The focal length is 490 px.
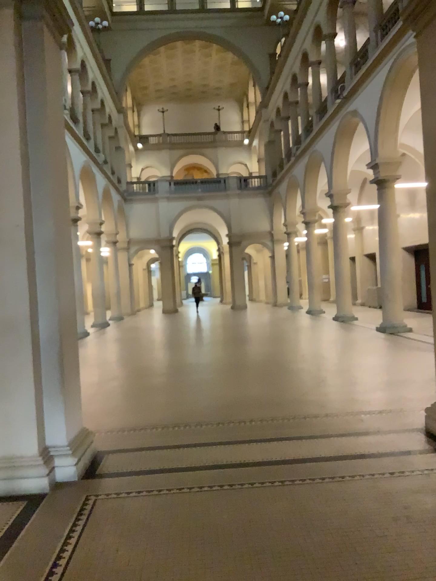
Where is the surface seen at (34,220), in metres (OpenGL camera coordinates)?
(-1.52, 0.53, -4.05)

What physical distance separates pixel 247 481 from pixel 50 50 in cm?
399

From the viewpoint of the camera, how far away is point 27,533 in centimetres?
315

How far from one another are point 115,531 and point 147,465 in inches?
43.0

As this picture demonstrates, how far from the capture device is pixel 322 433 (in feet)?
16.1

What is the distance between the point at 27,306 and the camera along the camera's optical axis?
158 inches

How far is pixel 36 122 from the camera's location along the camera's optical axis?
4066 mm

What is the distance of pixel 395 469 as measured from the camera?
3.90 meters

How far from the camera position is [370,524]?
307 cm

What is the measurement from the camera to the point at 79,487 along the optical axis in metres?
3.83

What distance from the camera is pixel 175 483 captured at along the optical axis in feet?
12.5

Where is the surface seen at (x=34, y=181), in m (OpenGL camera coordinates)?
(-1.52, 0.85, -4.05)

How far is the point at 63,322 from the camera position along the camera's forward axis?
4.24m

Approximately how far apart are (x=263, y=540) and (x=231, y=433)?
2.06m

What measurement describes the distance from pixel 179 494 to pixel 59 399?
1383mm

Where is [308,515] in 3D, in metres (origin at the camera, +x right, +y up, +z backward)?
(0.61, -1.53, -3.21)
